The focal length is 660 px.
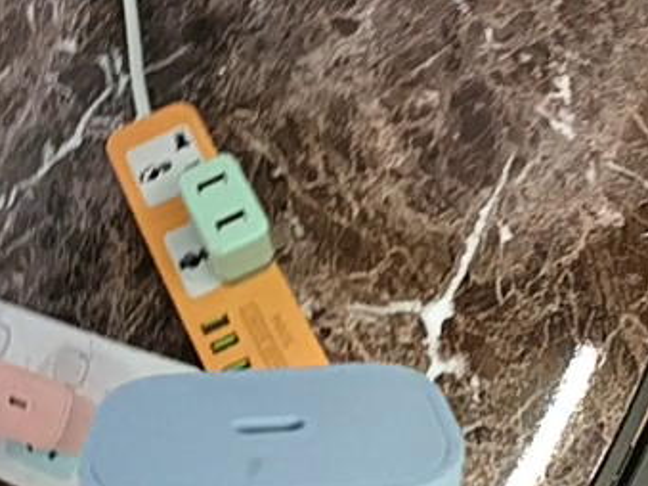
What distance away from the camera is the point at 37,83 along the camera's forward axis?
359 mm

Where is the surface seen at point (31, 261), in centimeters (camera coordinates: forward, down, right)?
(32.2, 1.1, -15.4)

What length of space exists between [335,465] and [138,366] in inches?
9.02

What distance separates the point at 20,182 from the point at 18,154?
0.02 m

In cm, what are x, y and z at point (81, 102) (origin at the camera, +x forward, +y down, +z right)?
(35.5, -8.1, -14.0)

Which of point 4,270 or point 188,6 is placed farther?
point 188,6

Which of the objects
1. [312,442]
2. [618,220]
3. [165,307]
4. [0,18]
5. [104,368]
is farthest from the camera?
[0,18]

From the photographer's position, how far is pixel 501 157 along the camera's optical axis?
0.35 meters

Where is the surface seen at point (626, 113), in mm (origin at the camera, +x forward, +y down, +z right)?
(363, -75, 183)

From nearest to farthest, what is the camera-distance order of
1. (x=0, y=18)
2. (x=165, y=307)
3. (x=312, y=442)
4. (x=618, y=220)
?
(x=312, y=442), (x=165, y=307), (x=618, y=220), (x=0, y=18)

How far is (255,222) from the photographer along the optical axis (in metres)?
0.25

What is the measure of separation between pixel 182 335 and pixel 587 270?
211 millimetres

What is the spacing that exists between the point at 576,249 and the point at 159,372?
219 mm

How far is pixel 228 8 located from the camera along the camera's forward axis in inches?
14.97

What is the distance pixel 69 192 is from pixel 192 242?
0.298 ft

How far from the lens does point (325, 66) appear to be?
0.37 meters

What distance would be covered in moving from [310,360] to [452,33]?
218mm

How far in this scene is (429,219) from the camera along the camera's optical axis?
0.34 metres

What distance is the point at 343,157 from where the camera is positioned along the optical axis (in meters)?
0.35

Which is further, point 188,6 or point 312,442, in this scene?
point 188,6

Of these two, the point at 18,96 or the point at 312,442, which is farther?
the point at 18,96

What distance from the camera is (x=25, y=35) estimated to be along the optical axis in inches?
14.61

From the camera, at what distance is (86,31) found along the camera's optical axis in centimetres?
37.2
